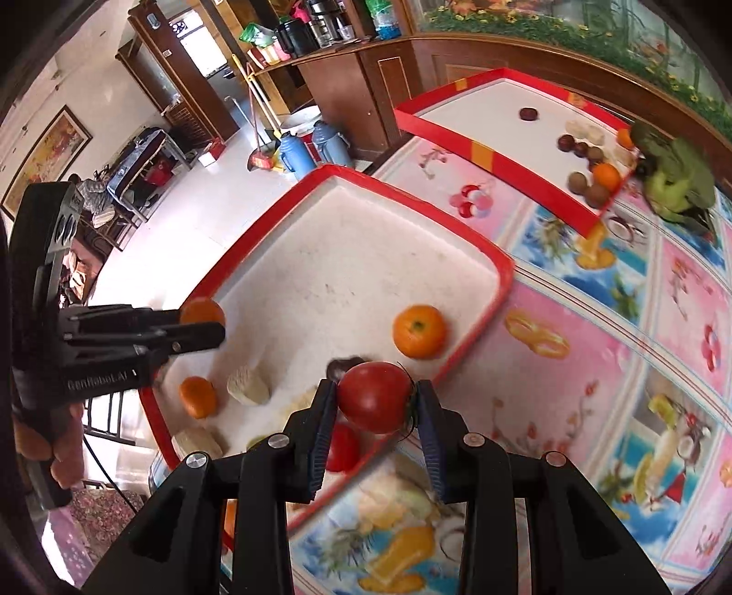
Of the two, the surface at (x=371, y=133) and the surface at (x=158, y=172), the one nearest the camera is the surface at (x=371, y=133).
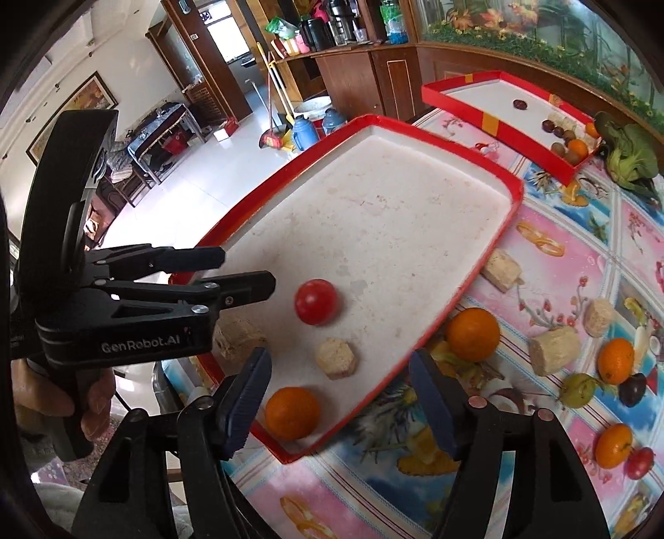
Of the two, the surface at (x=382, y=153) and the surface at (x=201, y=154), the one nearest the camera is the surface at (x=382, y=153).
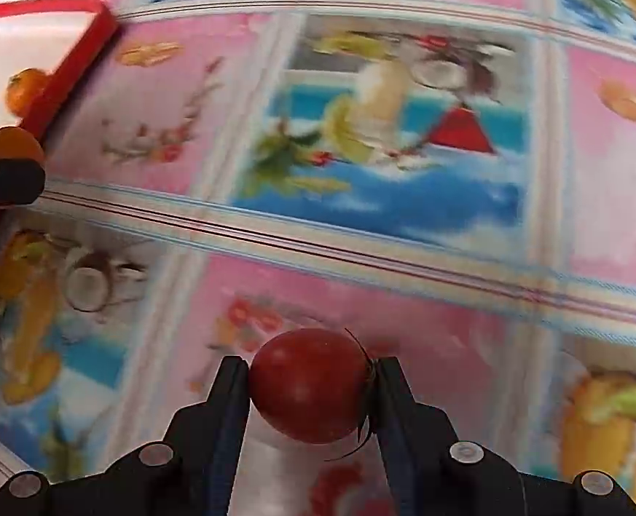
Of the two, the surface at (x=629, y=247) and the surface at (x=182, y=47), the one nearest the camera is the surface at (x=629, y=247).
